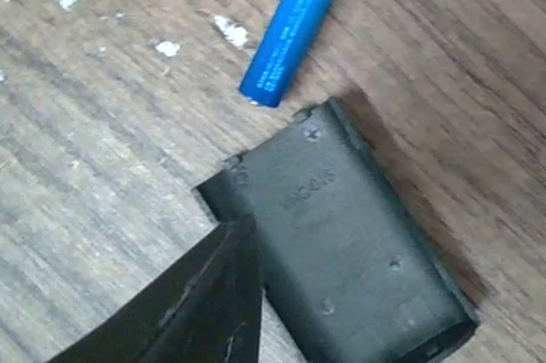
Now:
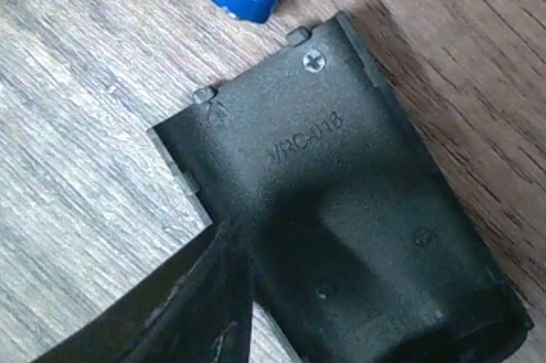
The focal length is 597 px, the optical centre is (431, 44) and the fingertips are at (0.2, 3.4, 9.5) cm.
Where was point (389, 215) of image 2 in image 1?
[371, 246]
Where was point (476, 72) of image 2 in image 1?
[430, 136]
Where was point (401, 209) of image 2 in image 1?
[380, 241]
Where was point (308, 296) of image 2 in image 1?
[313, 313]
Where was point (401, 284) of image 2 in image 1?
[382, 300]
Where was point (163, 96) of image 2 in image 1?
[201, 165]
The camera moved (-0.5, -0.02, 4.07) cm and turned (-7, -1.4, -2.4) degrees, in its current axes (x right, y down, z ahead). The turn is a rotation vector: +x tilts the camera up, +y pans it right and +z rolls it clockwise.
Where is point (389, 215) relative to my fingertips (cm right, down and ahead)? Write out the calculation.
Match in image 1: (371, 246)
Lens distortion: small
Without the rotation = (371, 246) rotated by (7, 1.4, 2.4) degrees = (381, 165)
Shift in y = 165 - 215 = -50 px
Pixels from centre = 165 - 44 = 121 px
Depth = (focal length * move down - pixels from centre * move ahead) / shift = (597 * (-0.02) - 121 * 4.07) / (-50) = (-11.94 - 492.47) / (-50) = -504.41 / (-50) = 10.1 cm
Right of the camera = (x - centre x) * depth / focal length = (389 - 431) * 10.1 / 597 = -0.7 cm
Down from the camera = (y - centre y) * depth / focal length = (215 - 44) * 10.1 / 597 = 2.9 cm
From the fingertips = (right, down, depth) - fingertips = (-0.7, 2.9, 10.1) - (0.2, 3.4, 9.5) = (-0.9, -0.5, 0.6) cm
Would the fingertips close on that exact spot? maybe
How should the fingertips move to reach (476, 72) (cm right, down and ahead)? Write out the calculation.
Match in image 1: (430, 136)
Lens distortion: small
Without the rotation = (430, 136) rotated by (7, 1.4, 2.4) degrees = (442, 63)
Shift in x = 442 - 476 = -34 px
Pixels from centre = 442 - 431 = 11 px
Depth = (focal length * move right - pixels from centre * move ahead) / shift = (597 * (-0.5) - 11 * 4.07) / (-34) = (-298.5 - 44.77) / (-34) = -343.27 / (-34) = 10.1 cm
Right of the camera = (x - centre x) * depth / focal length = (476 - 431) * 10.1 / 597 = 0.8 cm
Down from the camera = (y - centre y) * depth / focal length = (72 - 44) * 10.1 / 597 = 0.5 cm
From the fingertips = (right, down, depth) - fingertips = (0.8, 0.5, 10.1) - (0.2, 3.4, 9.5) = (0.6, -2.9, 0.6) cm
Would the fingertips close on that exact spot? no
